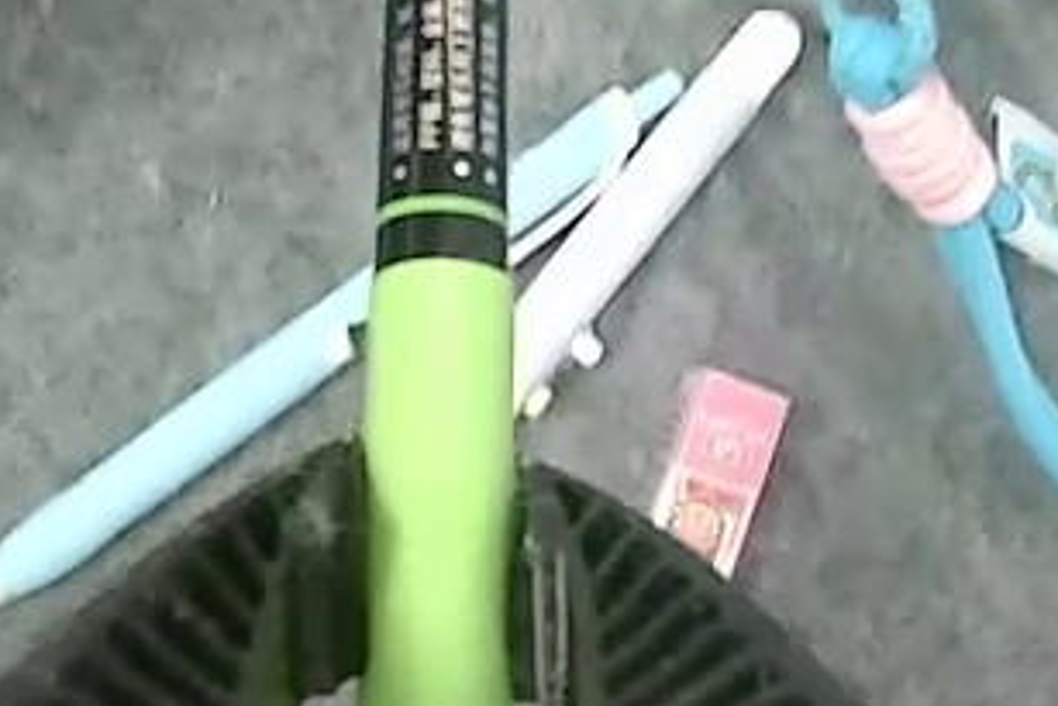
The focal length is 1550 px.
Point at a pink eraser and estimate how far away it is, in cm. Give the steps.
Location: (721, 456)
Endpoints: (671, 456), (763, 487)
Size in pixels = √((763 − 671)² + (487 − 456)²) = 97 px
Actual size ≈ 1.6 cm
Distance from the camera = focal length × actual size / size in pixels = 1550 × 1.6 / 97 = 25.6 cm
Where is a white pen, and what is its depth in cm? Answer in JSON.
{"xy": [653, 194], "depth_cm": 26.7}
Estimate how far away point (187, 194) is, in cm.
26.1
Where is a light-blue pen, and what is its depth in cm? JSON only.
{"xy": [273, 373], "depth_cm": 25.6}
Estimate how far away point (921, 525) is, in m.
0.281
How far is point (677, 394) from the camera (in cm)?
27.4
